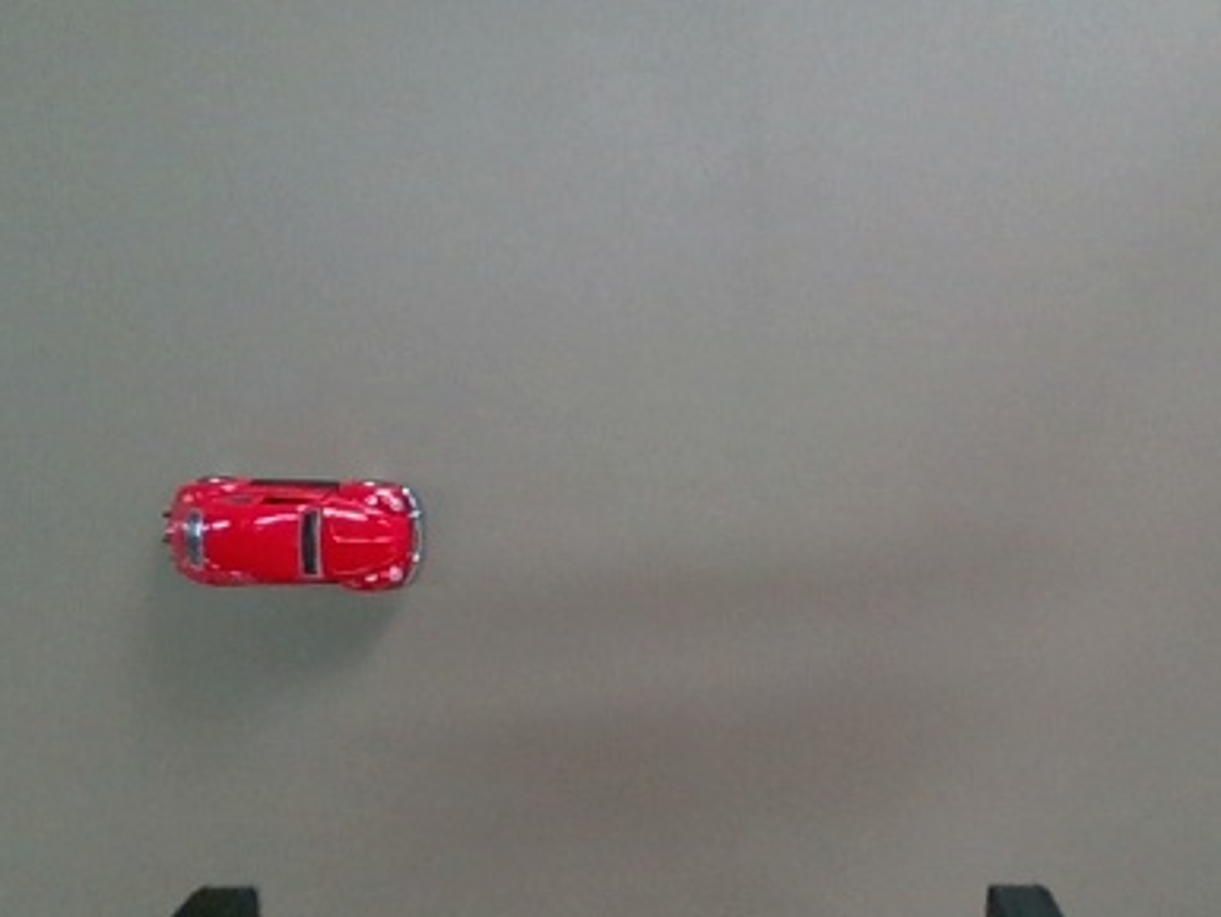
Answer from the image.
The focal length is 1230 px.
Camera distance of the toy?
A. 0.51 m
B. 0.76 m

A.

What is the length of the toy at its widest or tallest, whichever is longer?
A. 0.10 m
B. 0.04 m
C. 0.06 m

A.

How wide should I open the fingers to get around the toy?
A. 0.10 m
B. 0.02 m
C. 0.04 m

C.

